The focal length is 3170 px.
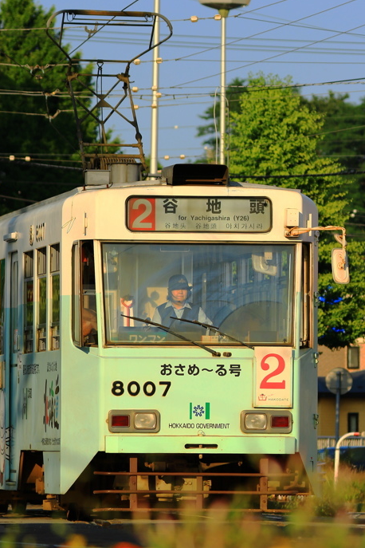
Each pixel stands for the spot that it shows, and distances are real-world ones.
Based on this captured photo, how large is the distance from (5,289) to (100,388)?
570cm

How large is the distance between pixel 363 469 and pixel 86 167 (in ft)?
128

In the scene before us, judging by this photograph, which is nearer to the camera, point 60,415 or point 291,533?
point 291,533

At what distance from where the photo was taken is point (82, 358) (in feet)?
98.8

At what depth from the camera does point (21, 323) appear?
33982 mm

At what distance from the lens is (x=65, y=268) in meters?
30.6

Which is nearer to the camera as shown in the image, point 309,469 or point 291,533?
point 291,533

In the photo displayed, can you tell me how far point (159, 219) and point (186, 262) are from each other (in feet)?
1.70

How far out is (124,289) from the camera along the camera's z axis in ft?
98.8

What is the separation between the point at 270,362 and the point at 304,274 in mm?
1035

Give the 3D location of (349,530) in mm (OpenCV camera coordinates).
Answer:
(692, 1060, 13139)

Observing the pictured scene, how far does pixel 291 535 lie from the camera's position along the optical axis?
13340 mm

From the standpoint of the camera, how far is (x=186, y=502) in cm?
3039

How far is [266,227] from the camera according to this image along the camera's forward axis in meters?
30.6

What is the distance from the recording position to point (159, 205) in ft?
100

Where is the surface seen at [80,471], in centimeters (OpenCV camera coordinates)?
(-95, 186, 2976)

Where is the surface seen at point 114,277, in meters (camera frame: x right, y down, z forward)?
(-0.65, 0.04, 30.18)

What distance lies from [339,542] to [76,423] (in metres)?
17.9

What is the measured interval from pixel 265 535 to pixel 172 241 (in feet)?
57.0

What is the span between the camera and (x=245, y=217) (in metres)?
30.6
